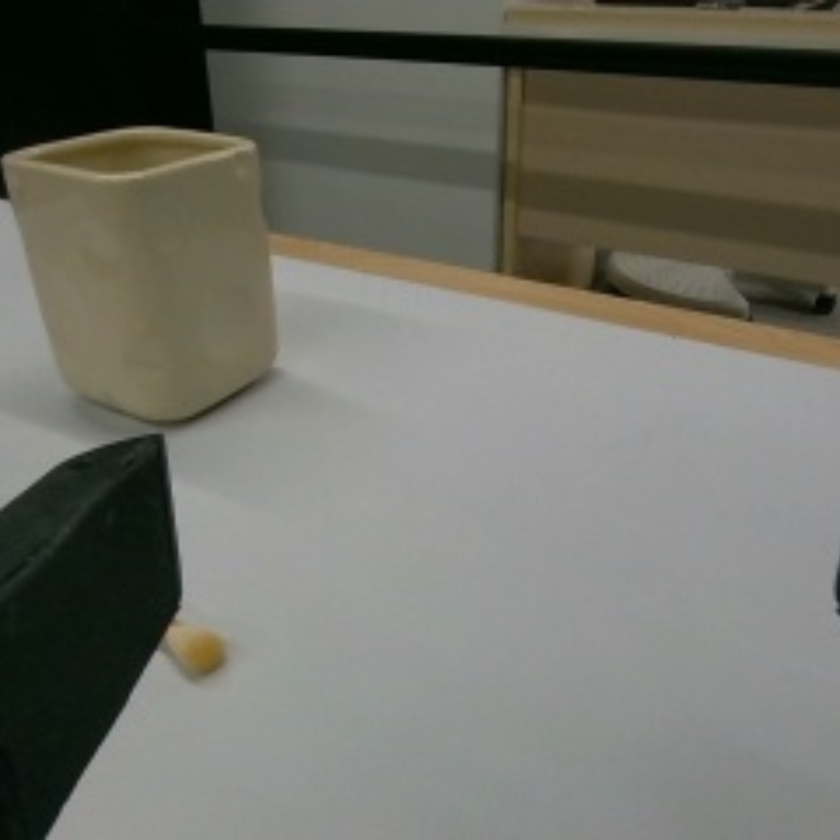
Hey, how wide's the cup at (138, 211) (centimeters)? -> 9.8
